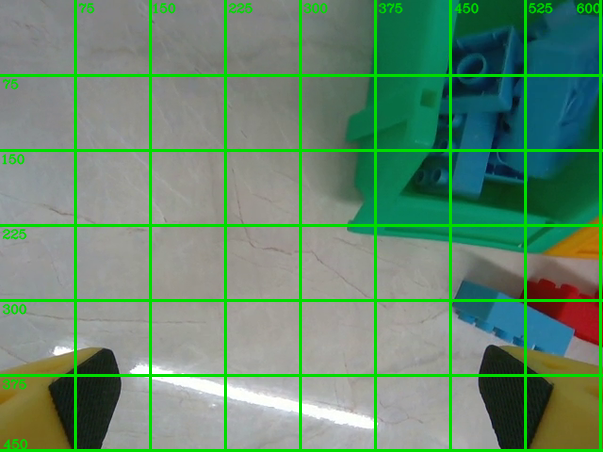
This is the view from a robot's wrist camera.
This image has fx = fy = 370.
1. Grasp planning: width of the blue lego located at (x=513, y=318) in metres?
0.024
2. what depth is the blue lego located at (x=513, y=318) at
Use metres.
0.212
